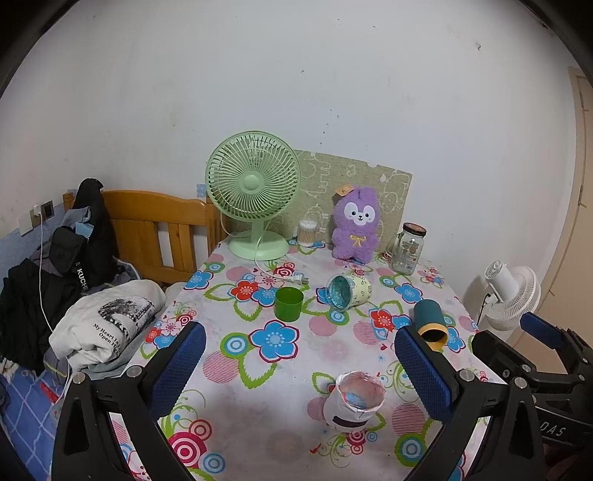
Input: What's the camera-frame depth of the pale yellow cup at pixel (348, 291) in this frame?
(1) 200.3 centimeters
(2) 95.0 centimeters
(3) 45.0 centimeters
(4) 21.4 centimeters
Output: 3
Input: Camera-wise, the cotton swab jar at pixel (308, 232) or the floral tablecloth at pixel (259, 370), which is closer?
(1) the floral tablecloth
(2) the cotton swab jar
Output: 1
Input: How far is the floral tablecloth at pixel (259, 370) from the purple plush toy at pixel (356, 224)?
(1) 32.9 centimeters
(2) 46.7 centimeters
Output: 2
